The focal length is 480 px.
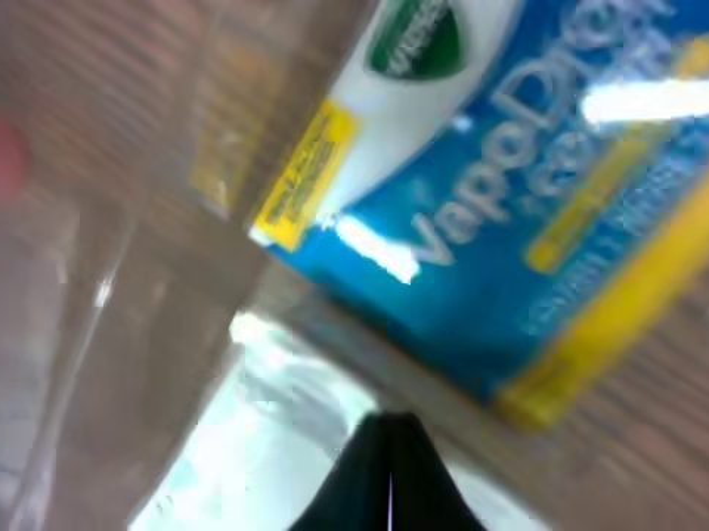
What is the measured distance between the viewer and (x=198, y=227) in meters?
0.15

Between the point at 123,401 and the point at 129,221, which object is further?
the point at 123,401

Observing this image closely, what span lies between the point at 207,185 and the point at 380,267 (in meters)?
0.07

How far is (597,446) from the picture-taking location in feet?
0.45

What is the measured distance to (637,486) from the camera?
0.447ft

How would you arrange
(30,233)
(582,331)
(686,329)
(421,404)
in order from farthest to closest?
(30,233)
(421,404)
(686,329)
(582,331)

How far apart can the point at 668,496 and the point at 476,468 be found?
2.20 inches

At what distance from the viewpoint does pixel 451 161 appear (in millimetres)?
90

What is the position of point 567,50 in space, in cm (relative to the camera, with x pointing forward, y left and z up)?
(8.0, -3.7, 3.7)

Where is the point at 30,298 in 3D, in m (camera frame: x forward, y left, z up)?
(0.175, 0.114, -0.012)

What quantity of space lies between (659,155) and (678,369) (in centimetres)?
7.3

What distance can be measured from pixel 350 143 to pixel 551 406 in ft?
0.23

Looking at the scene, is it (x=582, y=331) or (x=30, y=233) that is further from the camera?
(x=30, y=233)

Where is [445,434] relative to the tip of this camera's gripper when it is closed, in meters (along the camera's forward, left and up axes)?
(0.051, -0.023, -0.018)

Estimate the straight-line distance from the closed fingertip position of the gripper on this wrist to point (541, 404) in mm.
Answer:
36

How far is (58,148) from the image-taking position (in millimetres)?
156

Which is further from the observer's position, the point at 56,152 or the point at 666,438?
the point at 56,152

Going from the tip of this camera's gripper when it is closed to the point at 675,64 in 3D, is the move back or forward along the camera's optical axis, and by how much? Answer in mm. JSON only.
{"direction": "back", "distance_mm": 18}

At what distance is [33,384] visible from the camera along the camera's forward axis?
18.6cm

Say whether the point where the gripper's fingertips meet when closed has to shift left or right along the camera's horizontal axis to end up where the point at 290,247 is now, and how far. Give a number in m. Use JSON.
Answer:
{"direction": "left", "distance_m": 0.019}

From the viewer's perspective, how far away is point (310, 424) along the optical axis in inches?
6.18

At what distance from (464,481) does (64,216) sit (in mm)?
156

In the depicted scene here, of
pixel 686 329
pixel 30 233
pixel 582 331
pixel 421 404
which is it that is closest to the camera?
pixel 582 331

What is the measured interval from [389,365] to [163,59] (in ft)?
0.36

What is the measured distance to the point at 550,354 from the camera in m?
0.10

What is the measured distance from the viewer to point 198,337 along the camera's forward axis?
0.16 m

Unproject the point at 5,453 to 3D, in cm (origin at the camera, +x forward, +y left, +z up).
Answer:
(20.0, 14.0, -7.6)
